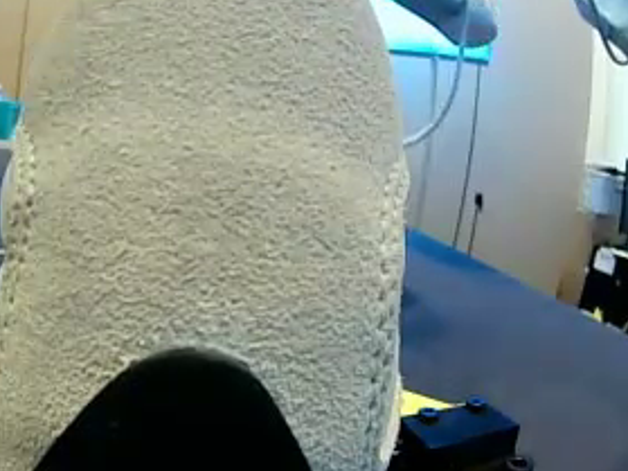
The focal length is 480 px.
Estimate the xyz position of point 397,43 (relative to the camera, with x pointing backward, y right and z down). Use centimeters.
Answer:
(-159.4, 32.7, -66.0)

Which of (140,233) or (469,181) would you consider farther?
(469,181)

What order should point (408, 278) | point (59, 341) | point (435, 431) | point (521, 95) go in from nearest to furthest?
point (59, 341), point (435, 431), point (408, 278), point (521, 95)

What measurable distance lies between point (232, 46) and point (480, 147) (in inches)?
101.52

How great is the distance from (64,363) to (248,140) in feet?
0.137

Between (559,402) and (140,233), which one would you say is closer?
(140,233)

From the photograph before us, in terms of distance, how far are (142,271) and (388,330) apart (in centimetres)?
3.9

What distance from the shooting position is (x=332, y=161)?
0.240 feet

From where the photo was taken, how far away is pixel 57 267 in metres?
0.059

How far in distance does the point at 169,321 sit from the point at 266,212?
0.020 meters

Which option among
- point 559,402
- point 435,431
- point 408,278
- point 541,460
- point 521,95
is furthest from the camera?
point 521,95

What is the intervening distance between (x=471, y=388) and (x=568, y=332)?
14.1cm

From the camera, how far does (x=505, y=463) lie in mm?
83

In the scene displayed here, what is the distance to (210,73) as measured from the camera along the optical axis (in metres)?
0.068

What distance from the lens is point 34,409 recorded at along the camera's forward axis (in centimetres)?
5.6

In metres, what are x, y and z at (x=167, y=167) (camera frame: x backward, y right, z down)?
(-0.064, -0.020, -0.009)

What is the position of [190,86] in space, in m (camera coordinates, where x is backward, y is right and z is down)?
(-0.067, -0.018, -0.022)

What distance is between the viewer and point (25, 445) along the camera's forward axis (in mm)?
56

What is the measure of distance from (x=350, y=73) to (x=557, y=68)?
9.592 ft

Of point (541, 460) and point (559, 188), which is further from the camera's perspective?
point (559, 188)

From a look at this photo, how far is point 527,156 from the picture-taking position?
251.3 cm

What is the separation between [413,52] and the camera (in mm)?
1586

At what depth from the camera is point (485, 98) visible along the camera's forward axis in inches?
93.97
